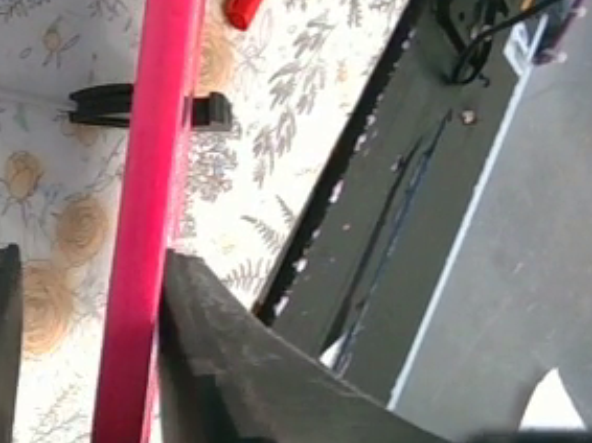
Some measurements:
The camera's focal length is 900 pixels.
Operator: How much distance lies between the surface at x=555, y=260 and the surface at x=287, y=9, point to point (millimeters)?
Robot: 354 mm.
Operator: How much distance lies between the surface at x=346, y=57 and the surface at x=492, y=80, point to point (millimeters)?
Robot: 161 mm.
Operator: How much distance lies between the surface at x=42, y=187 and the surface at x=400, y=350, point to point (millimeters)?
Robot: 287 mm.
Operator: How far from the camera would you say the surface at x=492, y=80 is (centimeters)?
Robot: 64.2 cm.
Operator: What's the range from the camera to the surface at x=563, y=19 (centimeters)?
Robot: 71.3 cm.
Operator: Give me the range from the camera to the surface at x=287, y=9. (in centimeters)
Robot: 47.5 cm.
